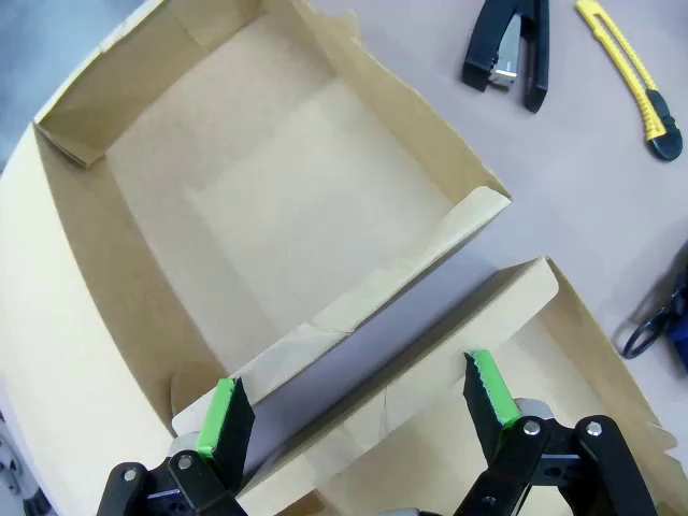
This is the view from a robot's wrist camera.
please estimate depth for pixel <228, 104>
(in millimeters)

256mm

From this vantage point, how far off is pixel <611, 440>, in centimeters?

7.6cm

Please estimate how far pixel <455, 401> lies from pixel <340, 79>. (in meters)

0.223m

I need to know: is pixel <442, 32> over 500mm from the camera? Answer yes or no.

no

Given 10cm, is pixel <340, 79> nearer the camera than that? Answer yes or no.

no

